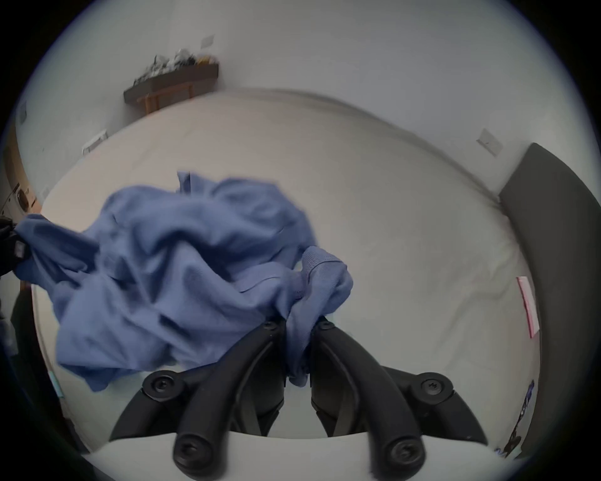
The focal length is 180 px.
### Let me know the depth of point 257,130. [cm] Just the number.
41.5

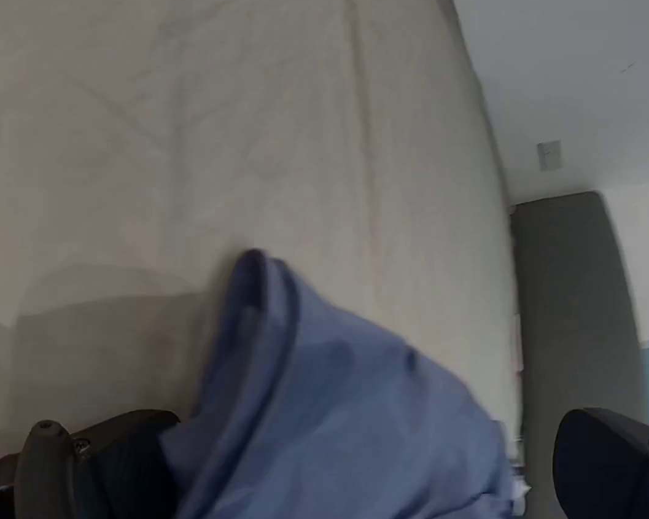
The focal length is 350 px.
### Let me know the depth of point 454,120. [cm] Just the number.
53.0

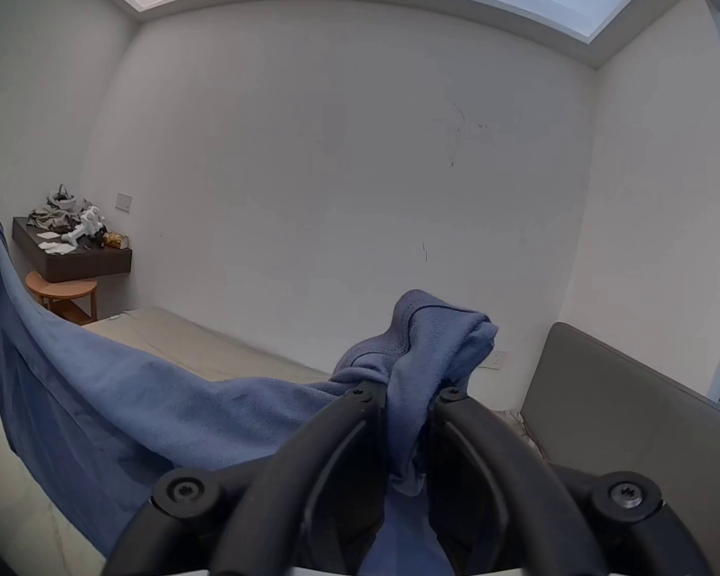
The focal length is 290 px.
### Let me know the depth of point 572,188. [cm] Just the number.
100.4

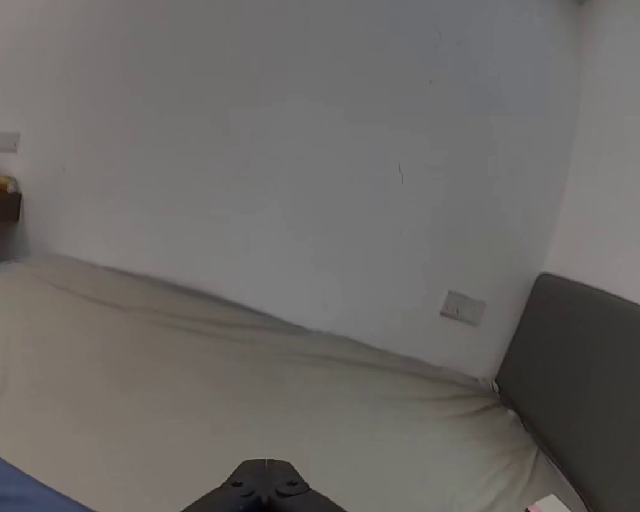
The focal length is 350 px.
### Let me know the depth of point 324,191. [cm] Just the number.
126.1

